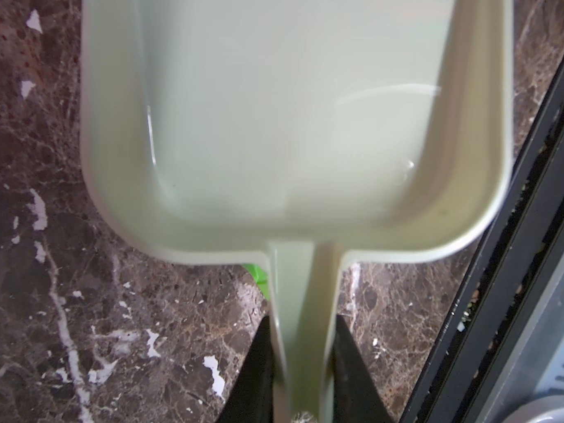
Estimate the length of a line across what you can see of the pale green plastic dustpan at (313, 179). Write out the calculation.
Real size ≈ 11.4 cm
Opposite edges: (85, 179), (507, 179)
Apparent size = 507 − 85 = 422 px
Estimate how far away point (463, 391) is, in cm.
20.2
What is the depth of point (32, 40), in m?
0.126
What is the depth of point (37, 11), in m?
0.123
